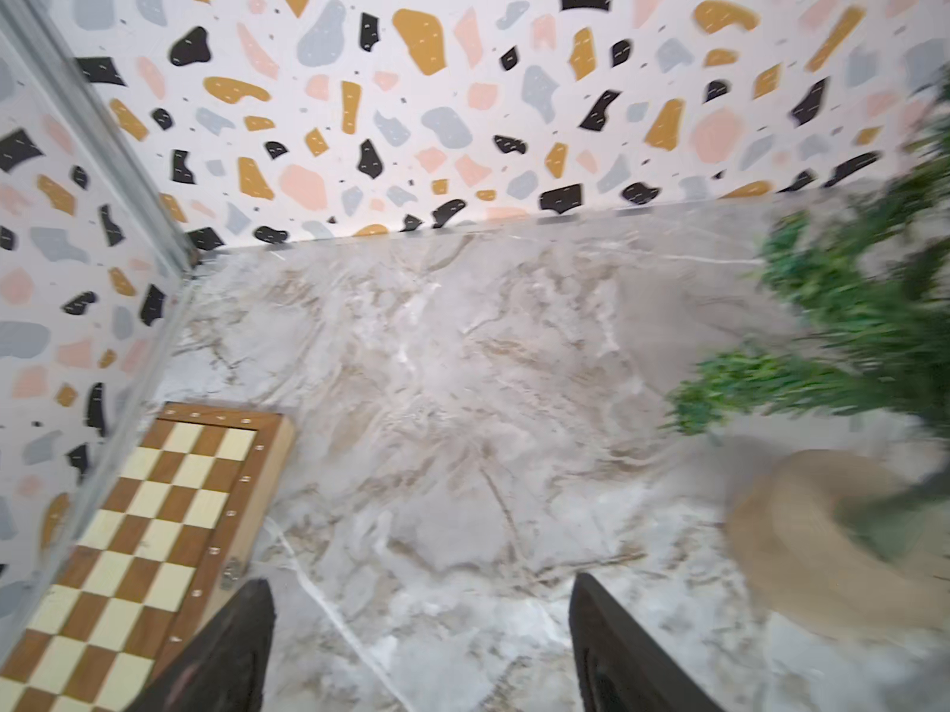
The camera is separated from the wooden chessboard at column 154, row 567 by 27.8 centimetres.
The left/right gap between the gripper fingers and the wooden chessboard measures 18.7 centimetres left.
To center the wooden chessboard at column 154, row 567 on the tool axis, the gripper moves 18.7 centimetres left and 15.2 centimetres down.
